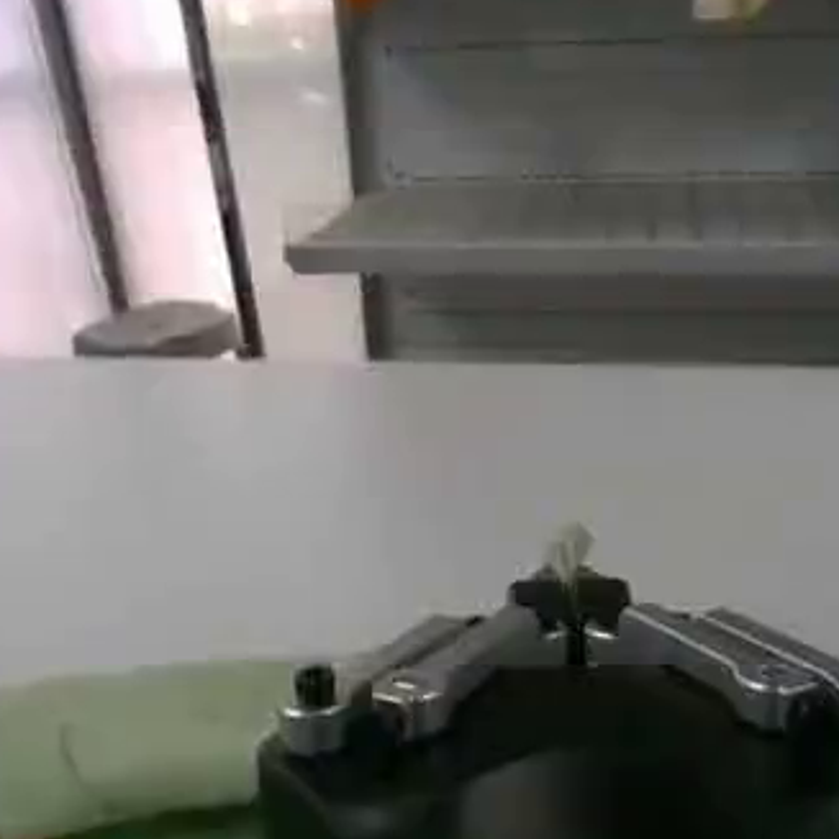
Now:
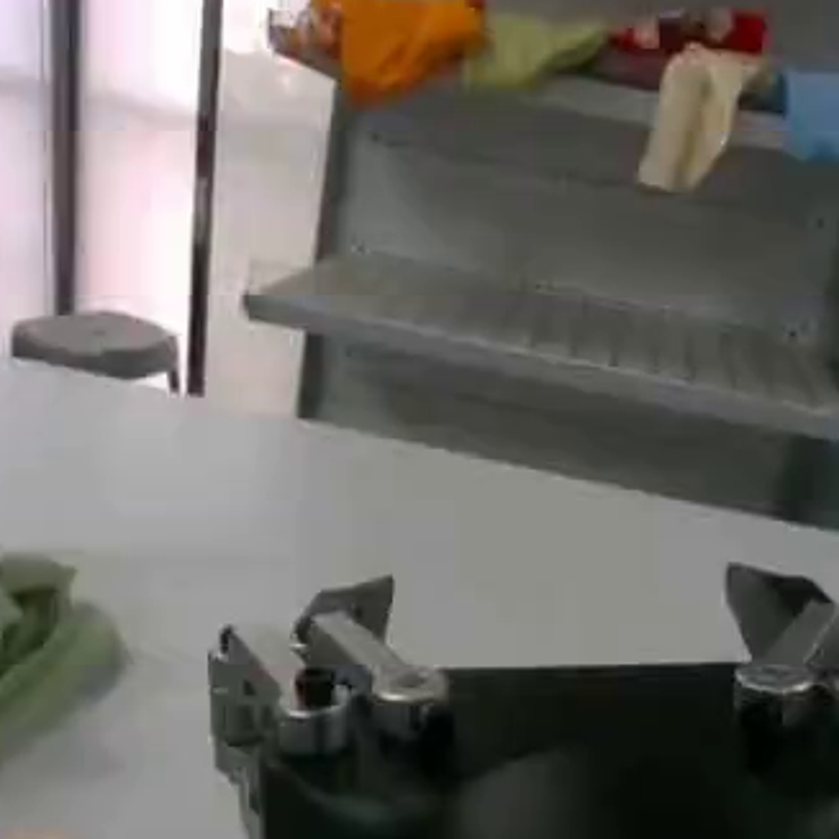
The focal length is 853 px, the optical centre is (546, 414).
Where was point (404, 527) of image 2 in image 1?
[511, 464]
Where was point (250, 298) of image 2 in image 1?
[291, 251]
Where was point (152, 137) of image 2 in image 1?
[167, 115]
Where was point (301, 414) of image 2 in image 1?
[368, 360]
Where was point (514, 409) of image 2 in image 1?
[596, 315]
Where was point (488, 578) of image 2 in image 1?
[630, 508]
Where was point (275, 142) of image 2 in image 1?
[287, 84]
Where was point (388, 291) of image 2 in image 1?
[437, 213]
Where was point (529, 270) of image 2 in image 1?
[584, 160]
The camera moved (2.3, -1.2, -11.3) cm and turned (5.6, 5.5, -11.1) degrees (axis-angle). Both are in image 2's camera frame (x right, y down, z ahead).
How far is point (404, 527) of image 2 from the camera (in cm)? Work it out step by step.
Match in image 1: (511, 464)
Lens distortion: small
Corrected for the turn = (511, 464) rotated by (-5.6, -5.5, 11.1) degrees = (411, 533)
Parallax in x = 411 - 404 = 7 px, too small to triangulate
Estimated depth ~ 54.1 cm
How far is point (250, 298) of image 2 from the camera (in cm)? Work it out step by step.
Match in image 1: (291, 251)
Lens distortion: small
Corrected for the turn = (291, 251) rotated by (-5.6, -5.5, 11.1) degrees = (234, 277)
Parallax in y = 277 - 298 = -21 px
Pixels from centre = 277 - 414 = -137 px
Depth = (focal length * move down - pixels from centre * move ahead) / parallax = (853 * (-1.2) - (-137) * (-11.3)) / (-21) = (-1023.6 - 1548.1) / (-21) = -2571.7 / (-21) = 122.5 cm
